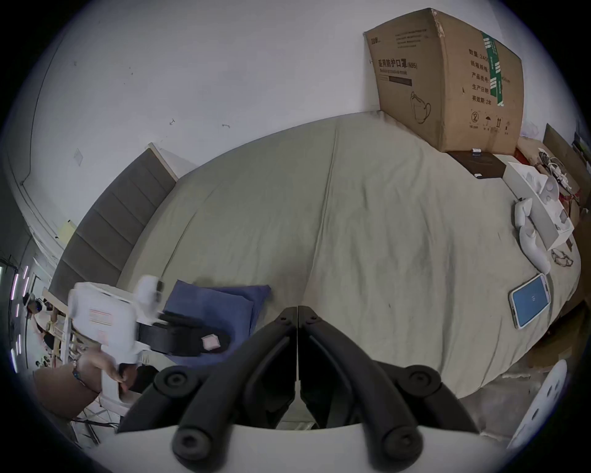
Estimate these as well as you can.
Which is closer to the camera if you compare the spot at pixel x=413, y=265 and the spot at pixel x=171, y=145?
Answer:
the spot at pixel x=413, y=265
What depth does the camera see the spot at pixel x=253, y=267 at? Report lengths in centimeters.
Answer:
34.8 cm
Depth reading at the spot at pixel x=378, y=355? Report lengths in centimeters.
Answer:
18.7 cm
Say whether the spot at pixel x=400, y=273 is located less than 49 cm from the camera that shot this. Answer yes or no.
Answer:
yes
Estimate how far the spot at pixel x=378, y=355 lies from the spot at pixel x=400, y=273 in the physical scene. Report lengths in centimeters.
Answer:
13.1 cm
